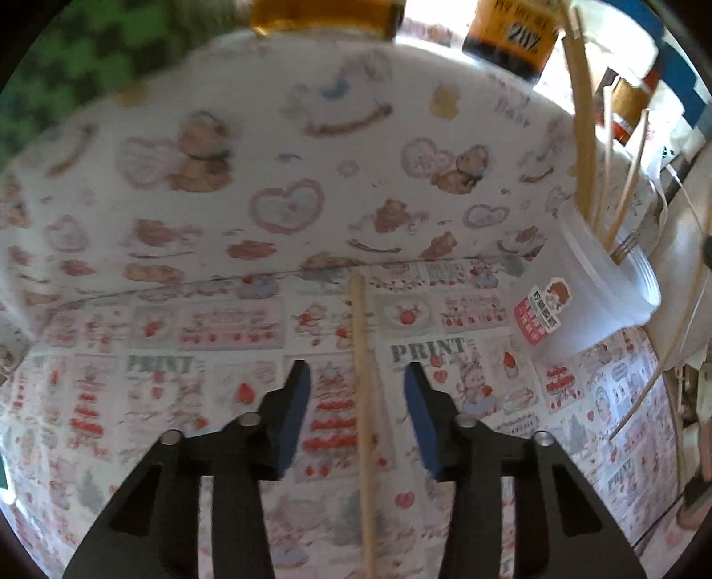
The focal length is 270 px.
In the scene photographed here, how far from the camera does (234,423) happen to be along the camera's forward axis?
0.238ft

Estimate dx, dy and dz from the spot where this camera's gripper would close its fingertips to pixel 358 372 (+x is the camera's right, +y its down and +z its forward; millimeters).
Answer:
(3, 8, 22)

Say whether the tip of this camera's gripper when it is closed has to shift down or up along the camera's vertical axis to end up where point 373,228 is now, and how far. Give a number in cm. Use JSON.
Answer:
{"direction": "up", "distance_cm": 7.6}

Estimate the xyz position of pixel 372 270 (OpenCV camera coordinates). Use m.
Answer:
(0.013, -0.020, 0.195)

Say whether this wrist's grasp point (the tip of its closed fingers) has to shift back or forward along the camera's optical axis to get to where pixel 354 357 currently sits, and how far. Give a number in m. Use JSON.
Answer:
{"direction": "forward", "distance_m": 0.027}

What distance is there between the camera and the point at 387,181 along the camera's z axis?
0.131 meters

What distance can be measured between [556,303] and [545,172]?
0.088 m

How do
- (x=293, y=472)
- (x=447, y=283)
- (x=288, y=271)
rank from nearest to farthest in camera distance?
1. (x=293, y=472)
2. (x=288, y=271)
3. (x=447, y=283)

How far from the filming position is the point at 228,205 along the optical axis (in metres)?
0.115

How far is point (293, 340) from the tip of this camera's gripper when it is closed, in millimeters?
47

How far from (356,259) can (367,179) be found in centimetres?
6.5

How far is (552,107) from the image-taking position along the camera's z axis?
9.7 centimetres

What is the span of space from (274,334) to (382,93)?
0.141 meters

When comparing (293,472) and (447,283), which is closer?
(293,472)

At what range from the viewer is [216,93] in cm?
7.1

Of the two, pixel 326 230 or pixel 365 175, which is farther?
pixel 326 230

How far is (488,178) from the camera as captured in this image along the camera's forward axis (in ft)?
0.453

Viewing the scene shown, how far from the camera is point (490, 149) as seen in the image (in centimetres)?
12.0

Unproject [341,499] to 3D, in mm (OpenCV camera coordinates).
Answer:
(-6, 105, 113)

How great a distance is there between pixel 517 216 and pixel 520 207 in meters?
0.010

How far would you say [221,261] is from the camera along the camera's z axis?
151 millimetres

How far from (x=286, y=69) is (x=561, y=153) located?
0.564ft

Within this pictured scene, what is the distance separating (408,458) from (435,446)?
0.076m

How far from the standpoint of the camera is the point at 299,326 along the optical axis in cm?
16.5

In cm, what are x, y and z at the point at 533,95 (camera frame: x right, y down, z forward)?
(9.7, -10.9, 9.2)

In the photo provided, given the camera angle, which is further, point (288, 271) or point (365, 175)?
point (288, 271)

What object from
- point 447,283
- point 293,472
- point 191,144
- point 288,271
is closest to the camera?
point 191,144
